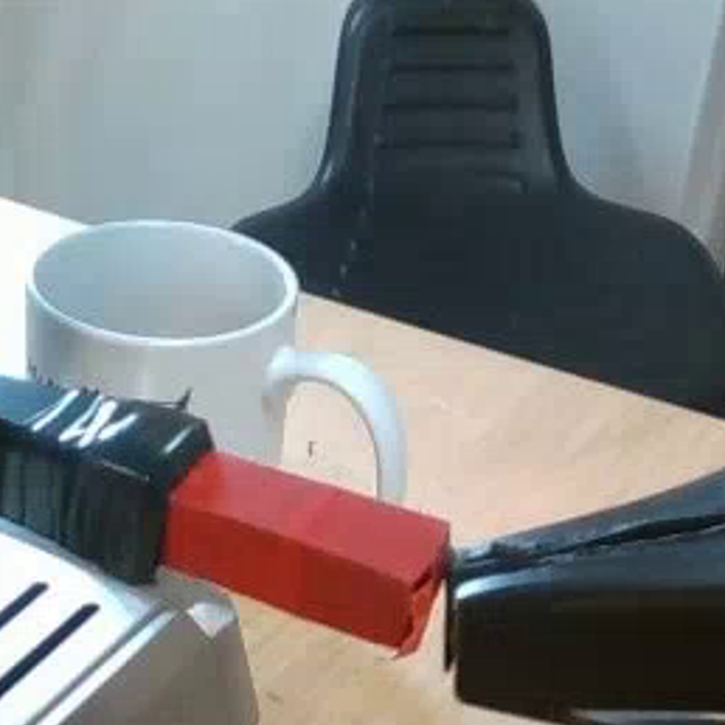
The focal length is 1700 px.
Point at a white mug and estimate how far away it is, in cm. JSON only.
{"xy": [170, 313], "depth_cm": 54.3}
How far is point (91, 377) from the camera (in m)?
0.483
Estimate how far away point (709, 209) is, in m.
1.361
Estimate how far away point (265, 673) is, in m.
0.505
